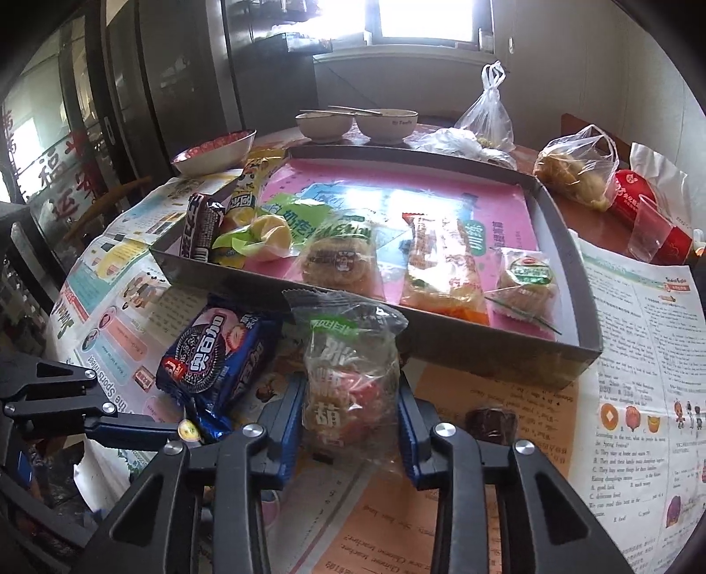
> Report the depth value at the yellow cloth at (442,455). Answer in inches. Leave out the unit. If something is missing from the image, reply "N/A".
N/A
> Is a small dark snack in the frame? (Y/N)
Y
> What is the depth value of the round pastry at (348,375)? Answer in inches. Leave out the unit. If something is missing from the image, reply "N/A".
3.5
> What depth does the camera see the grey tray at (485,349) at? Answer in inches. Leave out the unit. If something is missing from the image, reply "N/A".
4.4
